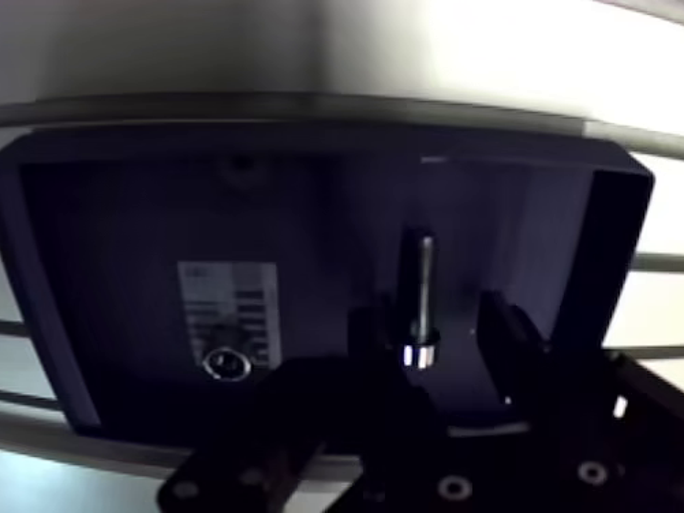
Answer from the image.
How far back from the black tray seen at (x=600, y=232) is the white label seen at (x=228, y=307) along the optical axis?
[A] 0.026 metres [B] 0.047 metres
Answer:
[A] 0.026 metres
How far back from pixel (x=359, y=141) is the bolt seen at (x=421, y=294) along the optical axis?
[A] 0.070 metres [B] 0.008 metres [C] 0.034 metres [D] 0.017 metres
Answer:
[C] 0.034 metres
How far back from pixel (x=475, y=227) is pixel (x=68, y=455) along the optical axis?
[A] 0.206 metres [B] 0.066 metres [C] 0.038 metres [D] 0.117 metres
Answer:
[B] 0.066 metres
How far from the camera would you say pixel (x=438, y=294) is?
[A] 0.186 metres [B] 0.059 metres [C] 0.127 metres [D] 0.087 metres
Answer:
[A] 0.186 metres
